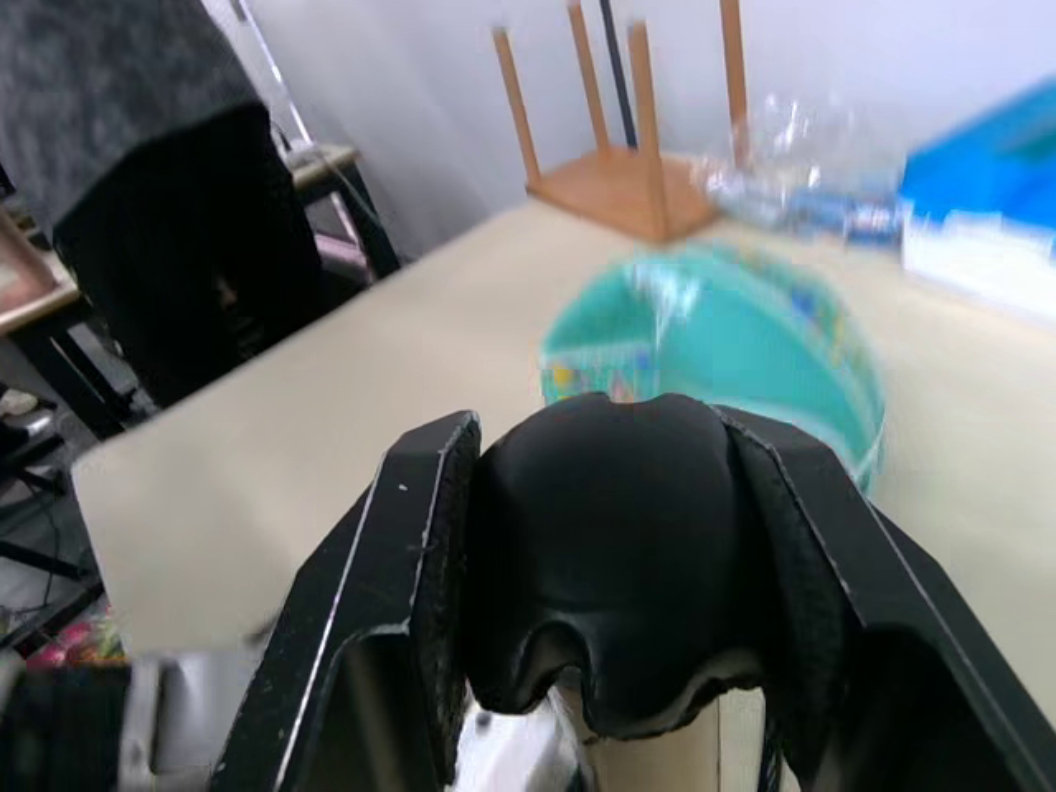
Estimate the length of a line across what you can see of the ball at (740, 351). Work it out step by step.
True size ≈ 15.9 cm
Endpoints: (571, 303), (882, 391)
Size in pixels = √((882 − 571)² + (391 − 303)²) = 323 px
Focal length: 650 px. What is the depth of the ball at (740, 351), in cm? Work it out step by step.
Distance from the camera = focal length × true size / size in pixels = 650 × 15.9 / 323 = 32.0 cm
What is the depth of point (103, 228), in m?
0.854
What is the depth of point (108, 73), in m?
0.811
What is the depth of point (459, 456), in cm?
8.1
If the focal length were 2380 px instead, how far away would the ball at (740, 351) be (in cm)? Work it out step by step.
Distance from the camera = focal length × true size / size in pixels = 2380 × 15.9 / 323 = 117.2 cm
